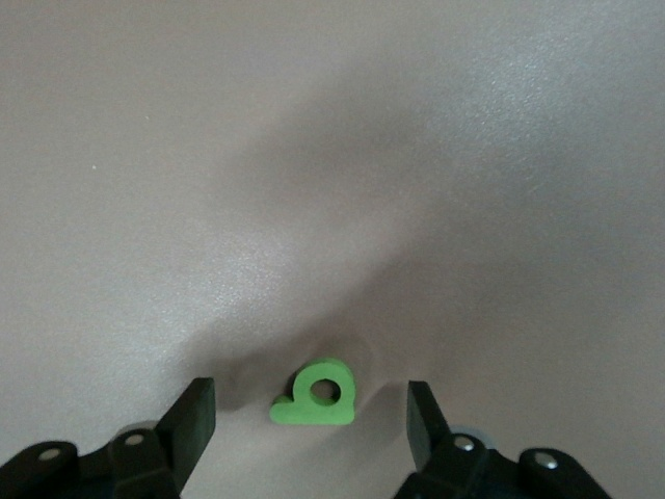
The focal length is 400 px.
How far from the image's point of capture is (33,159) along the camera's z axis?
0.510 ft

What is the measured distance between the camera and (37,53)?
6.05 inches

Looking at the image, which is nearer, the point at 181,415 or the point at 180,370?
the point at 181,415

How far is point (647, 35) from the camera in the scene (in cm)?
15.4

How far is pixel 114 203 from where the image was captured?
0.156 metres

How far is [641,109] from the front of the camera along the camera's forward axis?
156mm

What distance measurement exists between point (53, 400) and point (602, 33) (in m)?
0.259

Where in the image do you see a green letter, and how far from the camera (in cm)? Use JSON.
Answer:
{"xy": [315, 393], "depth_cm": 16.0}

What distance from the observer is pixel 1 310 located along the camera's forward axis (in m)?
0.158

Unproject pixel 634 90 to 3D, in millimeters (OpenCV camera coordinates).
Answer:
(116, -63, 155)

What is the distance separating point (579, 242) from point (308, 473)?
142mm

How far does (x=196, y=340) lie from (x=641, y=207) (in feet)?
0.602

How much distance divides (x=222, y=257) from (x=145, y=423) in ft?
0.239

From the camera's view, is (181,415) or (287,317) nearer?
(181,415)

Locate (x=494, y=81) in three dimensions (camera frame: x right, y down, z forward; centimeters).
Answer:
(6.1, -6.7, 15.5)

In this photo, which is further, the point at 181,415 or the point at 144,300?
the point at 144,300

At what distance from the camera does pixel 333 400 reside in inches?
6.21

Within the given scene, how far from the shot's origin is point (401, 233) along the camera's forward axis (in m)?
0.158
